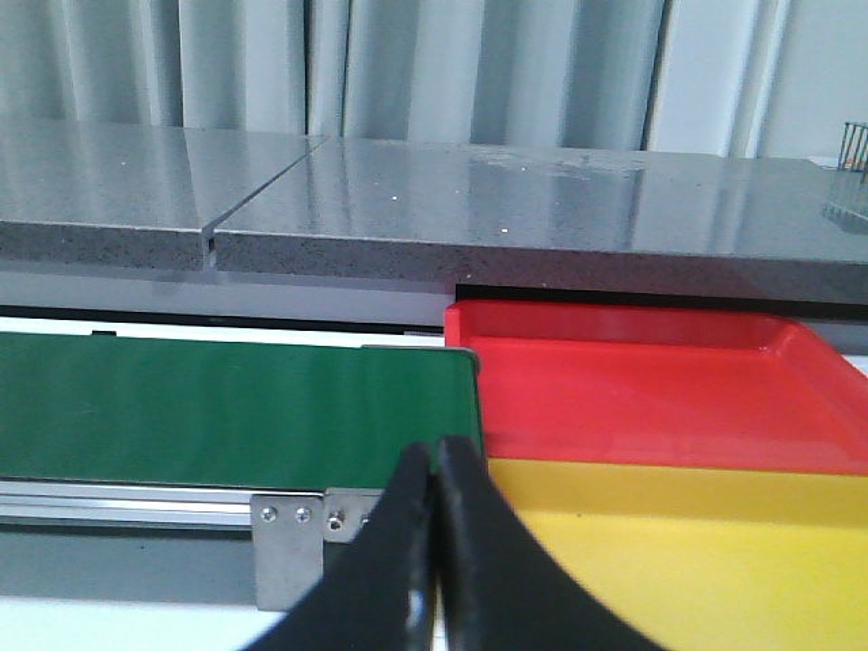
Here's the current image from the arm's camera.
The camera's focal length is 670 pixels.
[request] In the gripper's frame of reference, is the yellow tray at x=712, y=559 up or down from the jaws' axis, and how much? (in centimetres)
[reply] down: 18.6 cm
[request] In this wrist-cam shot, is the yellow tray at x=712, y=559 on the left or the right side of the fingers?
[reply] right
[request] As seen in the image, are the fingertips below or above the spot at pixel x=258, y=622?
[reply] above
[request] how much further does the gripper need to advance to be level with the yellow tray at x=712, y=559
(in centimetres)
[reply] 20.0 cm
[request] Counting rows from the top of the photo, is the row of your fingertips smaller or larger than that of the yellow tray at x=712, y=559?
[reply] smaller
